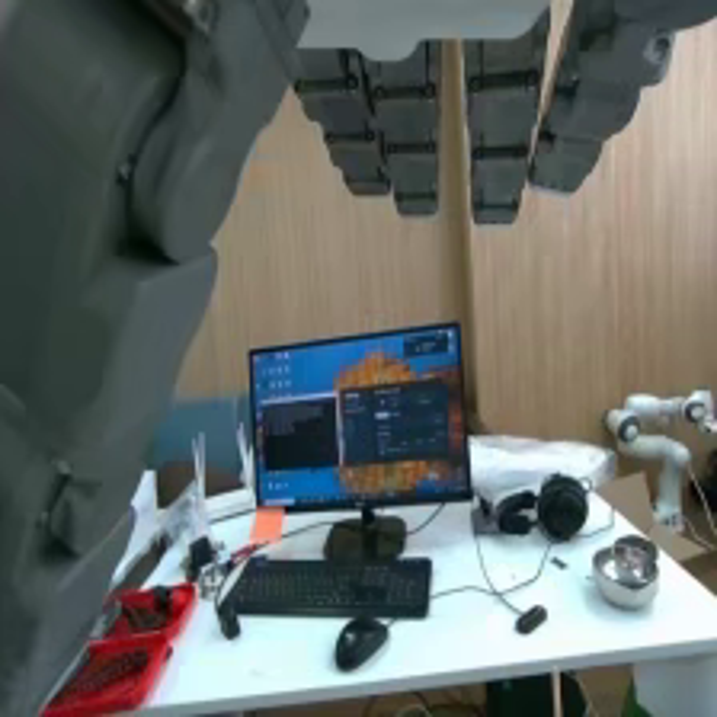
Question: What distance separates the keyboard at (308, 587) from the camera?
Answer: ~94.0 cm

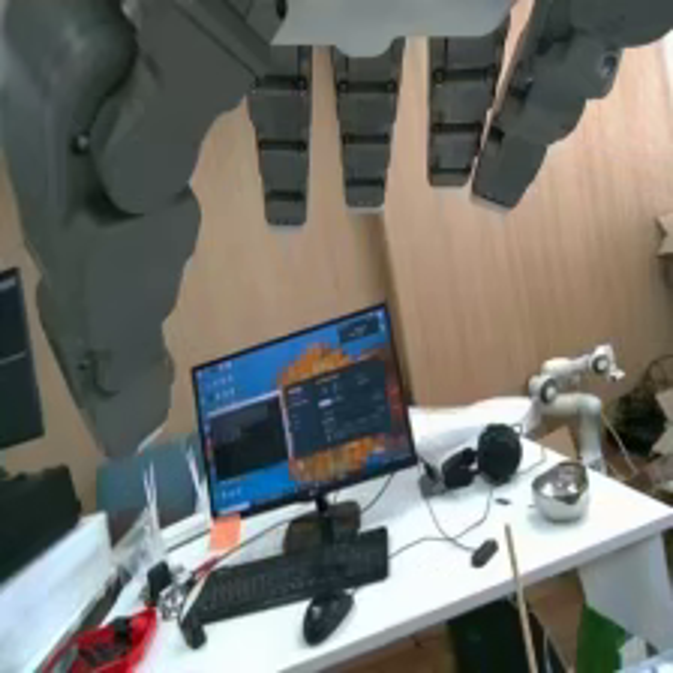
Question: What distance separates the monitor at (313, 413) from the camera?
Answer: ~106.2 cm

